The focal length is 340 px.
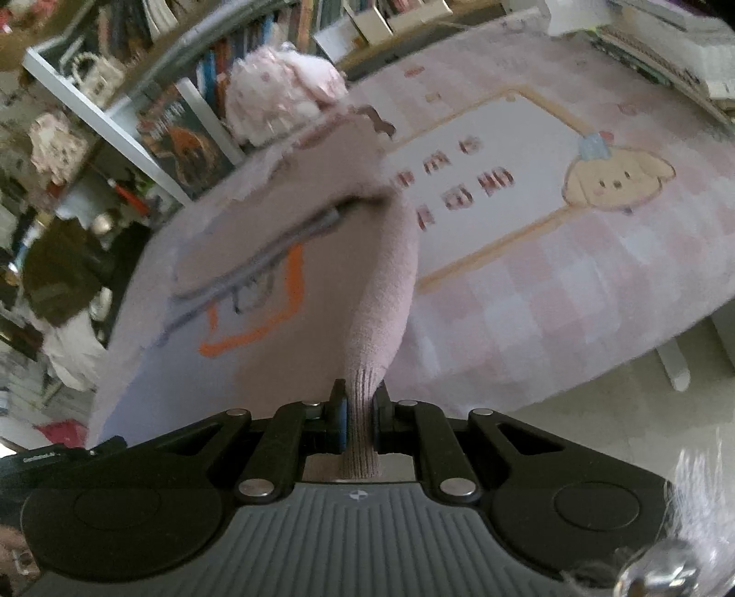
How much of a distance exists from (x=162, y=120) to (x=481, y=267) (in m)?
0.680

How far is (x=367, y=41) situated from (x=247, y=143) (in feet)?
1.051

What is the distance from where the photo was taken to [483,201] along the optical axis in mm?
244

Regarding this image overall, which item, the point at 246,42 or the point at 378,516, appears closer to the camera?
the point at 378,516

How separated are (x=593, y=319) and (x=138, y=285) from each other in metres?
0.775

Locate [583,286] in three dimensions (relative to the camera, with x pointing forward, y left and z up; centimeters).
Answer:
(17.1, -13.4, 1.2)

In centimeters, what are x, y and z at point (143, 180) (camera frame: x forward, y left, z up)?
(79.1, 60.7, 36.0)

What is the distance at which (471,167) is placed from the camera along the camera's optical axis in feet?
0.885

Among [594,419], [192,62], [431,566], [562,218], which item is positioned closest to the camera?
[431,566]

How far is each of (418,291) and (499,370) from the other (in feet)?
0.266

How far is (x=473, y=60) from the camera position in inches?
14.86

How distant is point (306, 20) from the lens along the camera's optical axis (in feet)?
1.651

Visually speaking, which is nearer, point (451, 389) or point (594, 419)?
point (451, 389)

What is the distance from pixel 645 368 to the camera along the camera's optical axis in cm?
64.9

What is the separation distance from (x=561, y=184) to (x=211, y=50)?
70.9 cm

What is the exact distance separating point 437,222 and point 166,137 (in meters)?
0.625

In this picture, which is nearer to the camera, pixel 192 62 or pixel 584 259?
pixel 584 259

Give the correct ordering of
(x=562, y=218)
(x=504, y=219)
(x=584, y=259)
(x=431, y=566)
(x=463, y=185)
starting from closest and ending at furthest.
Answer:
1. (x=431, y=566)
2. (x=584, y=259)
3. (x=562, y=218)
4. (x=504, y=219)
5. (x=463, y=185)

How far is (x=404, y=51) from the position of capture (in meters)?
0.525

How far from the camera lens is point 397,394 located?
205mm

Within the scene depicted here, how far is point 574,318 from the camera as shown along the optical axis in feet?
0.545

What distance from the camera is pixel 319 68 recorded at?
48.1 cm

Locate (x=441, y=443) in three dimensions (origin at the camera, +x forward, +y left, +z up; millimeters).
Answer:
(71, -19, -31)
